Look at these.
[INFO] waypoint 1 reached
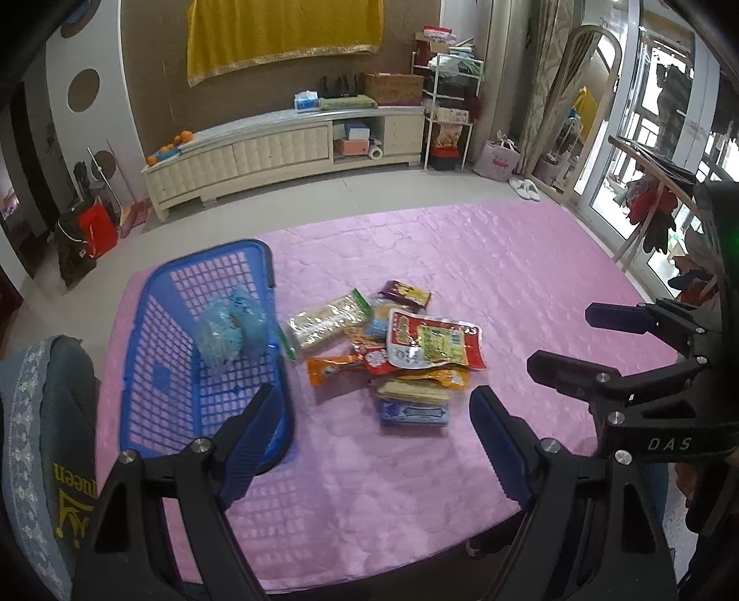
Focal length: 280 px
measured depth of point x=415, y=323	37.7 cm
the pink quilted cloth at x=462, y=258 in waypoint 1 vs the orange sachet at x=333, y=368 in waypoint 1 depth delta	17.1 cm
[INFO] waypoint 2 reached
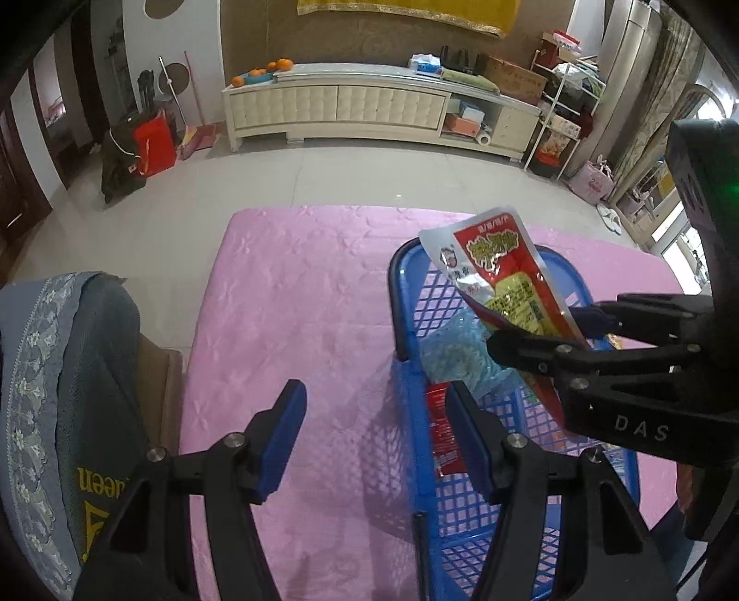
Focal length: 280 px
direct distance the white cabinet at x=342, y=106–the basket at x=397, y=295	135.1 cm
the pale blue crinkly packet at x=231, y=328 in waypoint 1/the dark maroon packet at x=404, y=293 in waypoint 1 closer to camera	the pale blue crinkly packet
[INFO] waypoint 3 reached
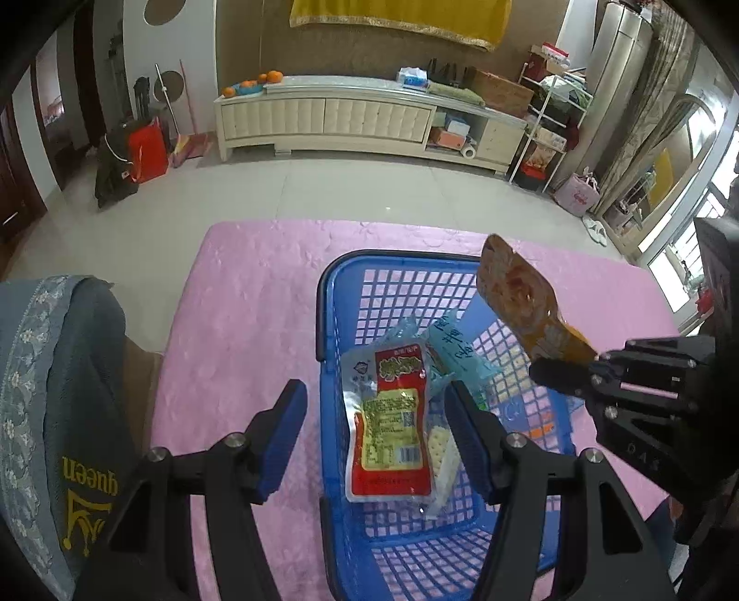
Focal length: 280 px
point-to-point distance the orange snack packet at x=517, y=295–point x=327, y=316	11.8 cm
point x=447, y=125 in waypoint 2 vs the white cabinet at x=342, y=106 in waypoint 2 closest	the white cabinet at x=342, y=106 in waypoint 2
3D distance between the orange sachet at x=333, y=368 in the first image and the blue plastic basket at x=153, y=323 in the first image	23.0 cm
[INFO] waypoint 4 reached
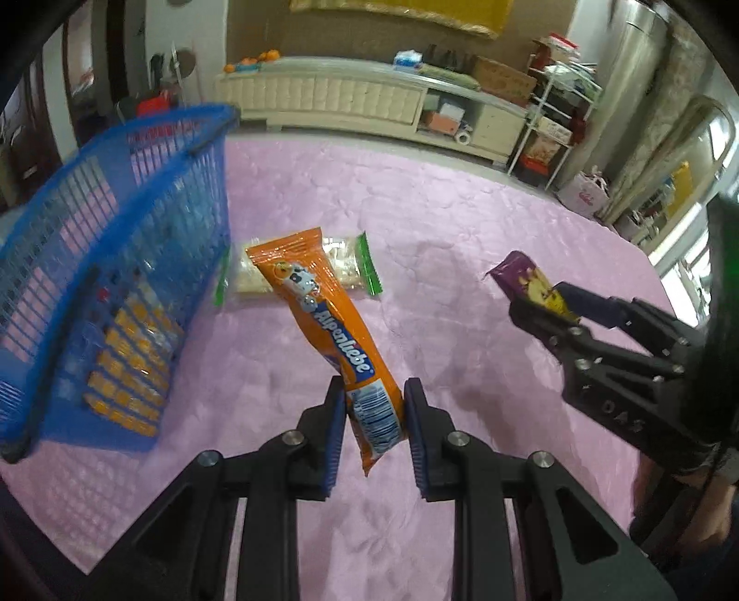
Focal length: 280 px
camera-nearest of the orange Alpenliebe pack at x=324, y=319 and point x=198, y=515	point x=198, y=515
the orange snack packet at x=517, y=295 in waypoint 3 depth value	13.9 cm
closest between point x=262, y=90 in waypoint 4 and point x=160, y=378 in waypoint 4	point x=160, y=378 in waypoint 4
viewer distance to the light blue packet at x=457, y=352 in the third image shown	25.1 cm
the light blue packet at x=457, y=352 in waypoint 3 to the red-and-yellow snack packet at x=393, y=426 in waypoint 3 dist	8.9 cm
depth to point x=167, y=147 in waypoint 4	15.2 cm
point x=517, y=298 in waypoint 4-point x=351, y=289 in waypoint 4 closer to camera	point x=517, y=298 in waypoint 4
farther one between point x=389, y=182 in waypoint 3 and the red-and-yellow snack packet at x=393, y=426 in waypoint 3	point x=389, y=182 in waypoint 3
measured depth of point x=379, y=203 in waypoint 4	27.6 cm
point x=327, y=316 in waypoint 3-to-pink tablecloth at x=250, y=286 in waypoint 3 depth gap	14.9 cm
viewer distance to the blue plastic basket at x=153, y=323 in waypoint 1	26.4 cm
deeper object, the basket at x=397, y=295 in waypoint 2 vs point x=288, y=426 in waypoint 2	the basket at x=397, y=295 in waypoint 2
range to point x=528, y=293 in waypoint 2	14.6 cm
